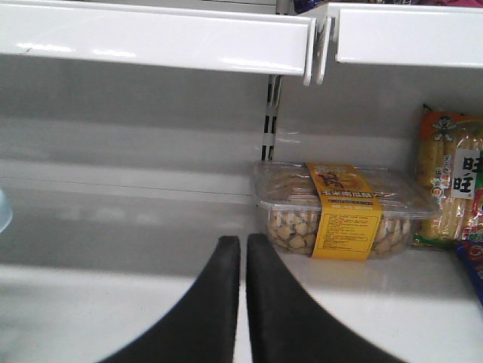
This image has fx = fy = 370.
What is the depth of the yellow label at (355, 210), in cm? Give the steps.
Physical span ≈ 7.2 cm
Endpoints: (321, 212), (381, 209)
Span in pixels = √((381 - 321)² + (212 - 209)²) = 60 px
Depth = focal length × physical span / span in pixels = 370 × 7.2 / 60 = 44.4 cm
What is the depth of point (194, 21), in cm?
20.4
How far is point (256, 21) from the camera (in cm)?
20.4
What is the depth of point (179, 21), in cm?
20.4
